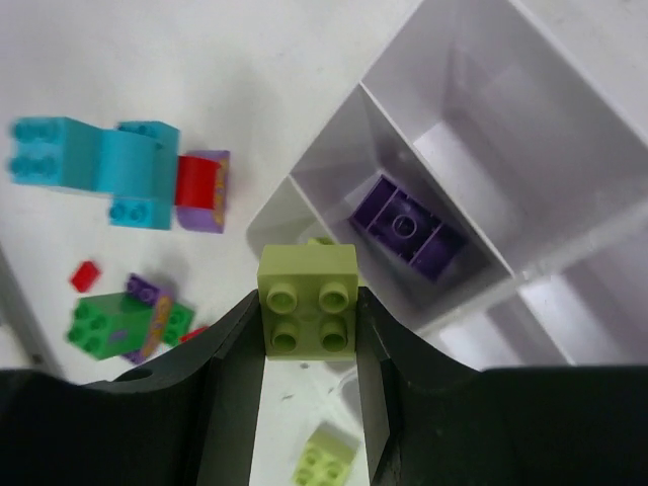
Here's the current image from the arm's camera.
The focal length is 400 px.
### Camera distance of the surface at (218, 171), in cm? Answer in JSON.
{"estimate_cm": 26.7}

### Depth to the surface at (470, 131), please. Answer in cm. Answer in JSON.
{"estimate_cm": 24.2}

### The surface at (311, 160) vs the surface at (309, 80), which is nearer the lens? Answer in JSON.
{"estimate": "surface at (311, 160)"}

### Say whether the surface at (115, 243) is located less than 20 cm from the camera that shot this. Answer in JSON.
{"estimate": false}

